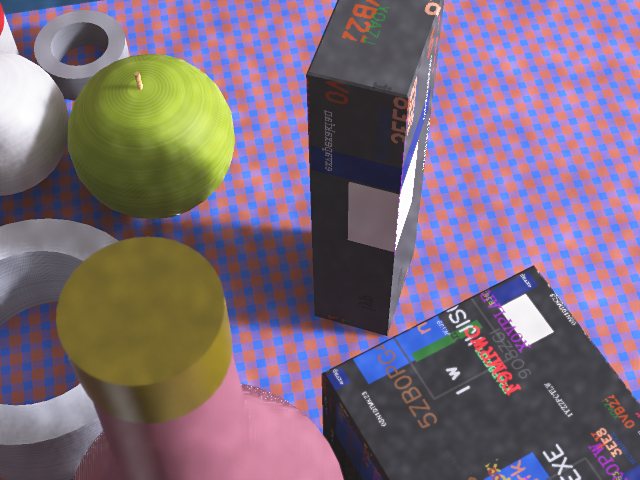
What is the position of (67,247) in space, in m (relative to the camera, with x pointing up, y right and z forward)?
(-0.003, -0.116, 0.497)

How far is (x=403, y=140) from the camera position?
1.283ft

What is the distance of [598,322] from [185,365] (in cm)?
37.6

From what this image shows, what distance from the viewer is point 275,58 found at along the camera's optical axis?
61.8 centimetres

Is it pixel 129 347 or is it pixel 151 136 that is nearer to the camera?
pixel 129 347

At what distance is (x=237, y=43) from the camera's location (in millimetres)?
625

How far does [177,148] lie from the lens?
506 millimetres

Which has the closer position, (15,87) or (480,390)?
(480,390)

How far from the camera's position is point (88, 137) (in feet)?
1.674

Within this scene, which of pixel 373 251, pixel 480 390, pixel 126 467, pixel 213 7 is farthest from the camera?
pixel 213 7

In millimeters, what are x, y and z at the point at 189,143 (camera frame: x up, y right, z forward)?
(45, -61, 509)

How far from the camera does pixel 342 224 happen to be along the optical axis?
45.2 cm

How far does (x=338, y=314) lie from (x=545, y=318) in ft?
0.685

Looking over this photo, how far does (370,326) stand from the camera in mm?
521

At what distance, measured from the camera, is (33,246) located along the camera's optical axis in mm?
498

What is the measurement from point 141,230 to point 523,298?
28.0cm

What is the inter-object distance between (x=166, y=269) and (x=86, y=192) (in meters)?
0.387
